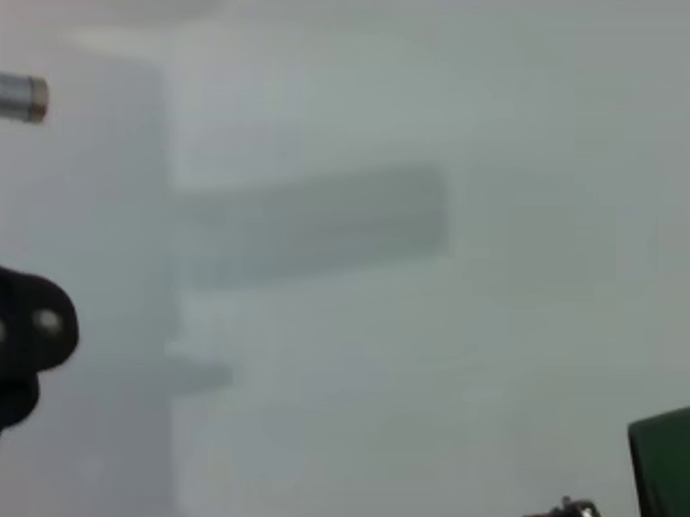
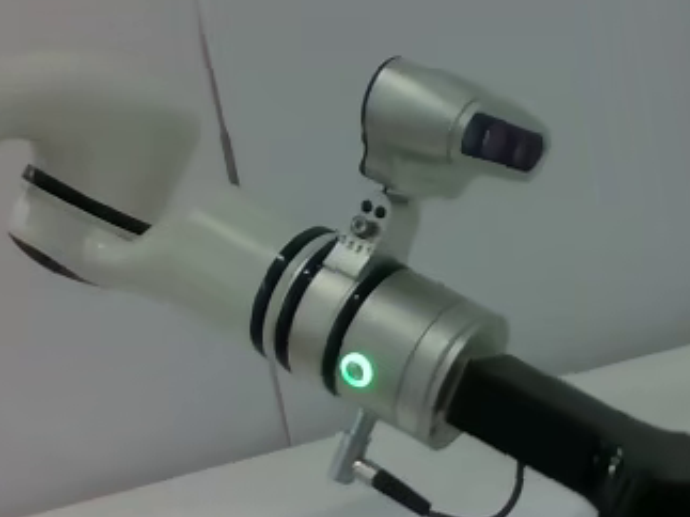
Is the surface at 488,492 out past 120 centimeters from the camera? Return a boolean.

false

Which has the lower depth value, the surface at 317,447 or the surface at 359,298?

the surface at 359,298

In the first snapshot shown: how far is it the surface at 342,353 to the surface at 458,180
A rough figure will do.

about 10 centimeters

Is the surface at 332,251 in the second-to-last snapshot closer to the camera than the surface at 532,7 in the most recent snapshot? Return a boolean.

true

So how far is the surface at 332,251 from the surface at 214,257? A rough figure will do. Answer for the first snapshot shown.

about 4 centimeters

